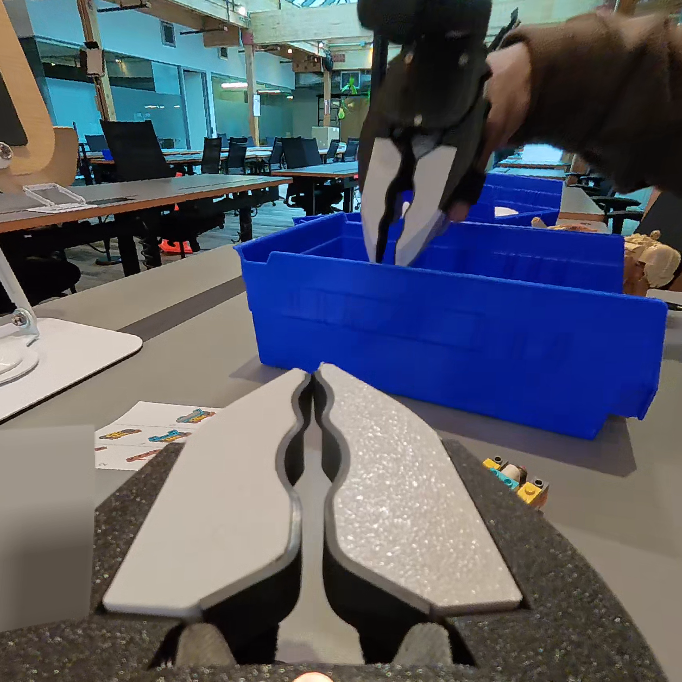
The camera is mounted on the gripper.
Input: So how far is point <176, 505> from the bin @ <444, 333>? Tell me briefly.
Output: Looks like 10.0 in.
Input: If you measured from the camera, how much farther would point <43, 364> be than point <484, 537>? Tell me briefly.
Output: My estimate is 11.5 in.
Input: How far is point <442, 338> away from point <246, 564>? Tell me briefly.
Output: Just about 10.2 in.
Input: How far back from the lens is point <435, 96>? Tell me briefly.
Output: Close to 13.2 in.
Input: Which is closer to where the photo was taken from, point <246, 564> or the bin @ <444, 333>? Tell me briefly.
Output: Point <246, 564> is closer to the camera.
